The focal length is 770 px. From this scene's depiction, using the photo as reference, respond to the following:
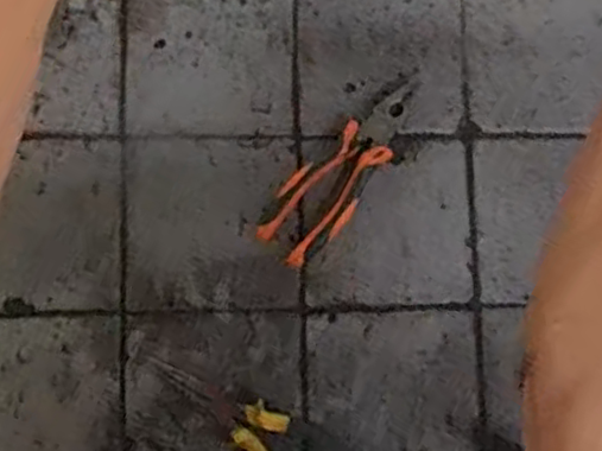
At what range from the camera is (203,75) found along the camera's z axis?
706mm

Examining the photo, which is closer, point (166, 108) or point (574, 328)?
point (574, 328)

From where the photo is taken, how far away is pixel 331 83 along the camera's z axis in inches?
27.83

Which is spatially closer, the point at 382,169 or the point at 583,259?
the point at 583,259

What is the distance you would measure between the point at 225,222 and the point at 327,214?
9.1 centimetres

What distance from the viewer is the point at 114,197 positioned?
692 millimetres

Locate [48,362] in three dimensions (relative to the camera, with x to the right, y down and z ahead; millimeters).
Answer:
(-217, 118, 663)

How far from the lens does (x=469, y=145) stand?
70.5 cm

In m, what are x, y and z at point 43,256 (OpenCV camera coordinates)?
(-0.227, 0.028, 0.682)

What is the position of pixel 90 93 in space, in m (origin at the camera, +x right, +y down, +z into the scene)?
(-0.192, -0.121, 0.705)

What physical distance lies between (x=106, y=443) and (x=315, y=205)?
0.270 m

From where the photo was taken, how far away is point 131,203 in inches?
27.24

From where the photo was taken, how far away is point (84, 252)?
2.238ft

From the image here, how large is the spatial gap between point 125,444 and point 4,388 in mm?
113

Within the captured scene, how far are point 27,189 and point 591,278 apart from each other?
546 millimetres

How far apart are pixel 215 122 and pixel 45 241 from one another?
18.4 cm

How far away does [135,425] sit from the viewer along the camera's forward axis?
658 mm

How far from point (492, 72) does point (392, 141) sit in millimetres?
116

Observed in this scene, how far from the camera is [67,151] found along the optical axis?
698 mm

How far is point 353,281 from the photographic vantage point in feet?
2.239
